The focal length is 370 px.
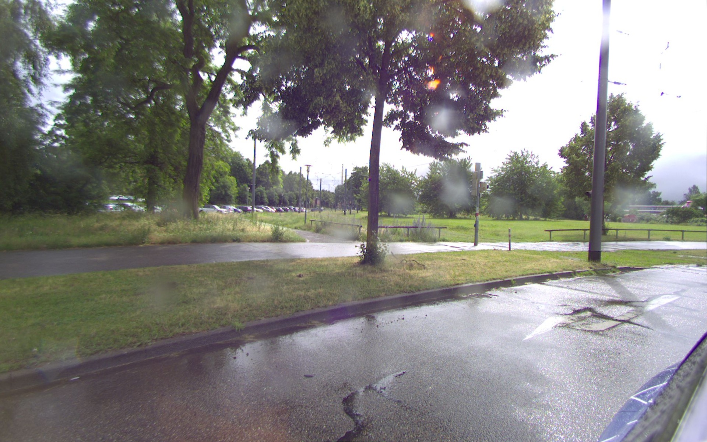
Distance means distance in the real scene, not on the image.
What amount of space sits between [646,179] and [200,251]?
2752 cm

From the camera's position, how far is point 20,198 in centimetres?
1689

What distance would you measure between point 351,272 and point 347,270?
5.6 inches

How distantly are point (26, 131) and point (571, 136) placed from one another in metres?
32.1

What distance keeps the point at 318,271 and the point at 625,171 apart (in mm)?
27896

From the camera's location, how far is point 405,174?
60496 millimetres

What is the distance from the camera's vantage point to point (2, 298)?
17.9 feet

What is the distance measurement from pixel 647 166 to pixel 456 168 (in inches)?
1255

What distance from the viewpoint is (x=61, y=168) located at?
18697mm

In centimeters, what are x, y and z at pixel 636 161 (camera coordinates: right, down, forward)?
(1853, -342, 2358)

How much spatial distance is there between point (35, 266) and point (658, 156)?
30685mm

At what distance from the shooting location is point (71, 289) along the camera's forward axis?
6.08 metres

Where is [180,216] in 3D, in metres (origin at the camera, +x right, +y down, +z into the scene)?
(-7.47, 0.00, 16.18)

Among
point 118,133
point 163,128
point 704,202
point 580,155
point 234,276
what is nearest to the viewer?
point 234,276

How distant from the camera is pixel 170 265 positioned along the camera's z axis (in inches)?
332

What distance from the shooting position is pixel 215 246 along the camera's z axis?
11922mm

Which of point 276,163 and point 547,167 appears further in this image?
point 547,167

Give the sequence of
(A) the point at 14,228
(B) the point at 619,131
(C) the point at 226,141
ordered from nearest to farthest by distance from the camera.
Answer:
(A) the point at 14,228 → (C) the point at 226,141 → (B) the point at 619,131

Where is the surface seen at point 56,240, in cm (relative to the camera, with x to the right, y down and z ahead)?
(-826, 64, 1033)

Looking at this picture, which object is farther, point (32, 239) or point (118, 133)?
point (118, 133)

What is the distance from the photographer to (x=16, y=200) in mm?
15073

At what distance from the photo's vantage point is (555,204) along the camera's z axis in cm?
4984

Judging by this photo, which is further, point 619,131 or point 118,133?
point 619,131
